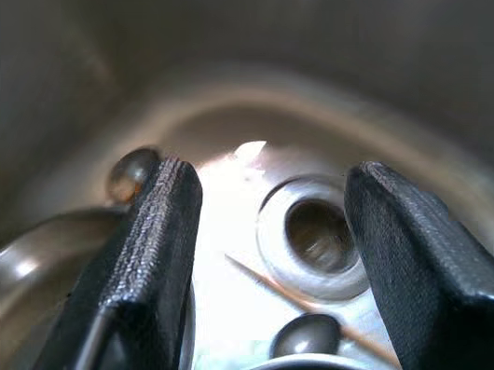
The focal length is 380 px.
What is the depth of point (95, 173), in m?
0.295
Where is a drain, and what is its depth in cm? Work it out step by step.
Location: (308, 253)
Endpoints: (289, 181), (323, 299)
Apparent size = sqrt((323 - 289)^2 + (299 - 181)^2) = 123 px
True size: about 9.9 cm
Depth = focal length * true size / apparent size = 380 * 9.9 / 123 = 30.6 cm
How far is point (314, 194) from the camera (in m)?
0.333
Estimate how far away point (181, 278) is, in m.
0.072
